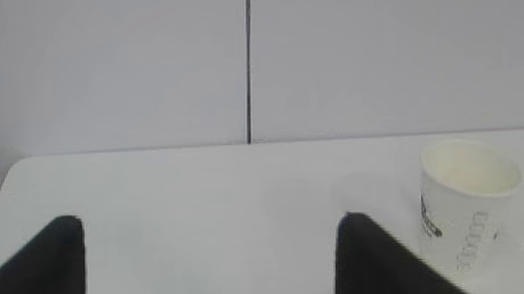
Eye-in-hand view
Measured end to end, the paper cup at (457, 227) is approximately 0.129 meters.
The depth of the paper cup at (457, 227) is 0.514 meters.
